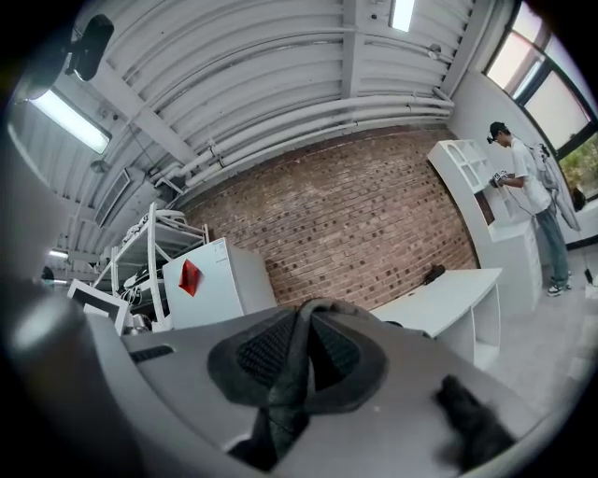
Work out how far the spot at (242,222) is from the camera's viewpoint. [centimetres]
I'd estimate 135.6 centimetres.
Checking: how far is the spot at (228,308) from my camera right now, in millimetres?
Around 572 millimetres.
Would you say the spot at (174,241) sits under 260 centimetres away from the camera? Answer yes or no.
yes
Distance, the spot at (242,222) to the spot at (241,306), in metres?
Just about 0.965 metres.
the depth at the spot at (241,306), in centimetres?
Somewhere near 58.1 centimetres.
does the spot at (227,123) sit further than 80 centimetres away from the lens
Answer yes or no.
yes
